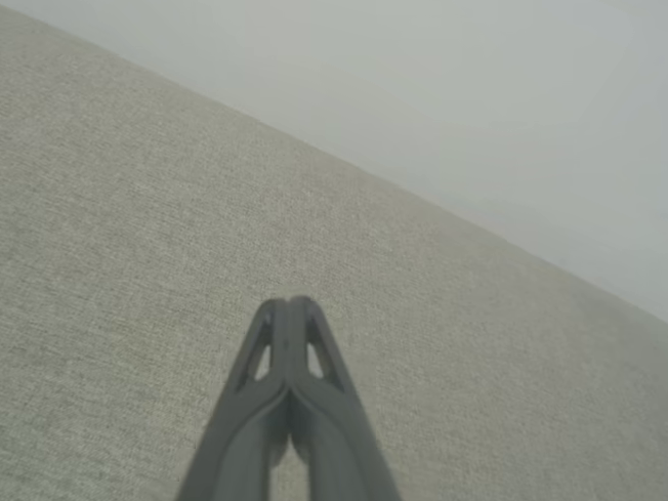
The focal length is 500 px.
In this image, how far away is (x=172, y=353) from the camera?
21.3 centimetres

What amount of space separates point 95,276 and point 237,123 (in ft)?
0.791

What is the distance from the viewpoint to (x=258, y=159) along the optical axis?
1.280 feet

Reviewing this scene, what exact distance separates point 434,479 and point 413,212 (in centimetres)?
27.3

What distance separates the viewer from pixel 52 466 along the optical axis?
160 mm

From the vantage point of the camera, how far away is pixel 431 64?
0.615 m

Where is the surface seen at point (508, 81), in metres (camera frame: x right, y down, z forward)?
(0.209, -0.204, 0.626)

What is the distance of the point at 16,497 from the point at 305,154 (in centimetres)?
35.0

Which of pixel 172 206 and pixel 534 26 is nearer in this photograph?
pixel 172 206

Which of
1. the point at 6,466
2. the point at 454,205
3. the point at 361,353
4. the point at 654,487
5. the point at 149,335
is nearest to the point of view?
the point at 6,466

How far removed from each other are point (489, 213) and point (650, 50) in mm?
264

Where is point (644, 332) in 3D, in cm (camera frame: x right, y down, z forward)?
(30.6, 8.1, 50.3)

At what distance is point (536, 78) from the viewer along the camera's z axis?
624mm

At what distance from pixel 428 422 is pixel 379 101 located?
0.472 meters

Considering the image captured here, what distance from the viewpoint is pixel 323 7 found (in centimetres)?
58.2

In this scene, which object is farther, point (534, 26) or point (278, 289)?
point (534, 26)

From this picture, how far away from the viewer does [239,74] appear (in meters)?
0.626

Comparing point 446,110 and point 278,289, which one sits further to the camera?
point 446,110

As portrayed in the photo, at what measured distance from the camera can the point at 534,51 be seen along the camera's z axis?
1.991 feet

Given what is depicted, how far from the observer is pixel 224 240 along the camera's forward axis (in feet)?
0.940

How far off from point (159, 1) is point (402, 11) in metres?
0.279

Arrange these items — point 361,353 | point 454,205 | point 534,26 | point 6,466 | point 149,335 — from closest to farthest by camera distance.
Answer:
point 6,466 → point 149,335 → point 361,353 → point 534,26 → point 454,205

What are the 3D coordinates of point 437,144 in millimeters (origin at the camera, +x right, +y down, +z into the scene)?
(134, -139, 673)
